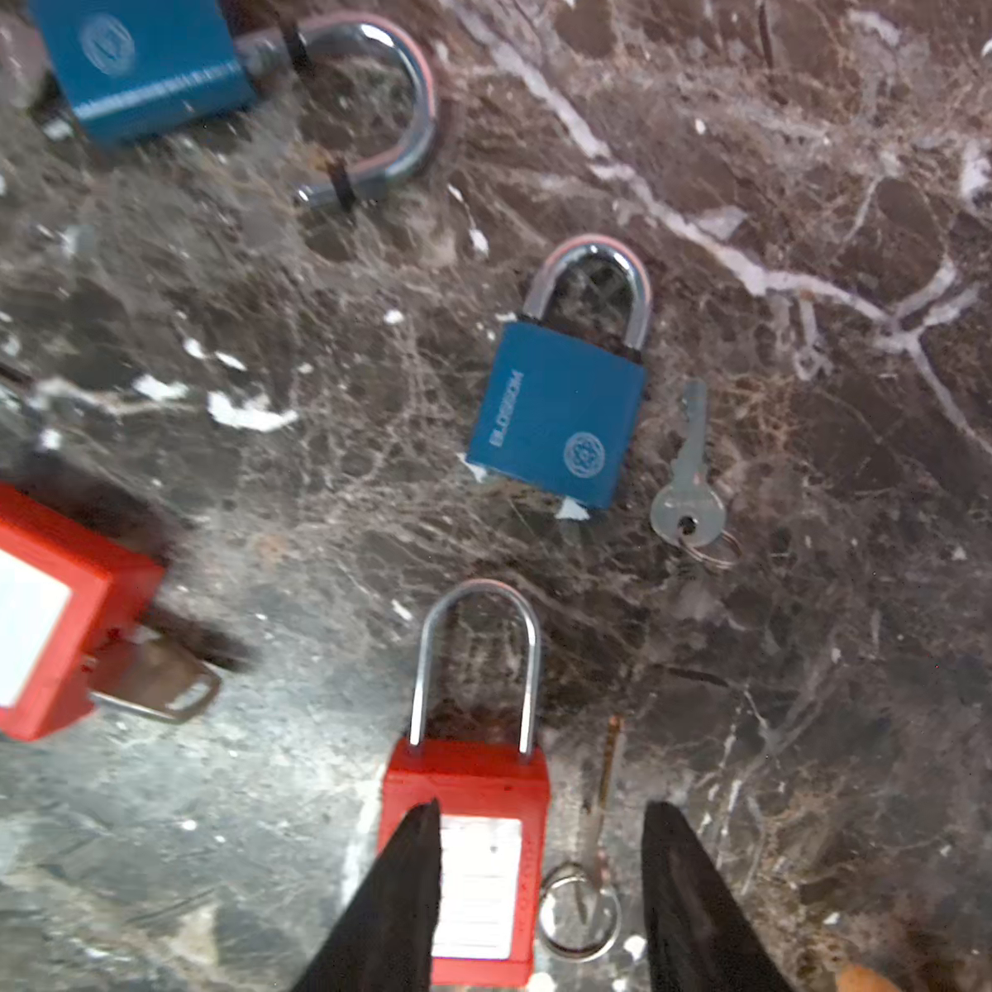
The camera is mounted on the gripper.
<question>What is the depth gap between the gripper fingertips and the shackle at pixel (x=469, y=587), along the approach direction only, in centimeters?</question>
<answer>5.4 centimeters</answer>
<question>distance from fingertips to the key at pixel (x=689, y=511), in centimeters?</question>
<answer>8.5 centimeters</answer>
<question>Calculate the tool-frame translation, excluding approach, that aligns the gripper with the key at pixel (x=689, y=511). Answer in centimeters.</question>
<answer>Right 4.2 centimeters, then up 2.0 centimeters</answer>
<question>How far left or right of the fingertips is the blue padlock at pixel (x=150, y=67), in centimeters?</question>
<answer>Left 8.5 centimeters</answer>
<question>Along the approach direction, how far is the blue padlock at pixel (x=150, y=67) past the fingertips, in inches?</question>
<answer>3.7 inches</answer>
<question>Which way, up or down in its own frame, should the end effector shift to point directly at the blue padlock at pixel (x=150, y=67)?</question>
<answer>Up</answer>
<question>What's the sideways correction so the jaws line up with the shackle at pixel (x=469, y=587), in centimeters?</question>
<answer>Left 1.5 centimeters</answer>
